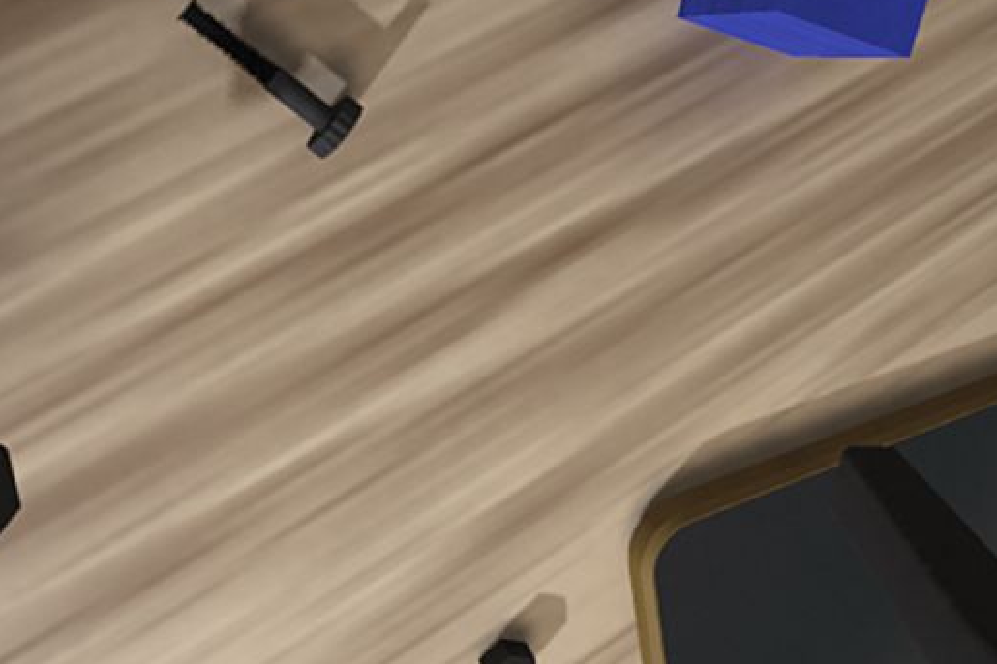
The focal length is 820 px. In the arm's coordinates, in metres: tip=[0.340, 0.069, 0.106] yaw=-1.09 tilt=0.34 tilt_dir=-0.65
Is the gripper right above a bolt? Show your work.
Bolt: at (279, 84)
Going straight down, the gripper lands at: (363, 356)
Error right in the picture: about -0.012 m
Error up in the picture: about 0.044 m
Picture right, in the arm's axes = (cos(yaw), sin(yaw)) = (cos(-1.09), sin(-1.09)) = (0.462, -0.887)
Picture up, in the arm's axes = (-sin(yaw), cos(yaw)) = (0.887, 0.462)
Move = error right * picture right + error up * picture up = -0.012 * (0.462, -0.887) + 0.044 * (0.887, 0.462) = (0.033, 0.031) m
New position = tip + move = (0.340, 0.069) + (0.033, 0.031) = (0.373, 0.100) m
Length of the move = sqrt(0.033^2 + 0.031^2) = 0.045 m
Lined up (within 0.02 m)? 0.045 >= 0.02, so no
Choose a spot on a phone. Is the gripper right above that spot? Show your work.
Phone: at (802, 595)
Going straight down, the gripper lands at: (363, 356)
Error right in the picture: about 0.086 m
Error up in the picture: about -0.057 m
Picture right, in the arm's axes = (cos(yaw), sin(yaw)) = (cos(-1.09), sin(-1.09)) = (0.462, -0.887)
Picture up, in the arm's axes = (-sin(yaw), cos(yaw)) = (0.887, 0.462)
Move = error right * picture right + error up * picture up = 0.086 * (0.462, -0.887) + (-0.057) * (0.887, 0.462) = (-0.011, -0.103) m
New position = tip + move = (0.340, 0.069) + (-0.011, -0.103) = (0.329, -0.034) m
Length of the move = sqrt((-0.011)^2 + (-0.103)^2) = 0.104 m
Lined up (within 0.02 m)? 0.104 >= 0.02, so no
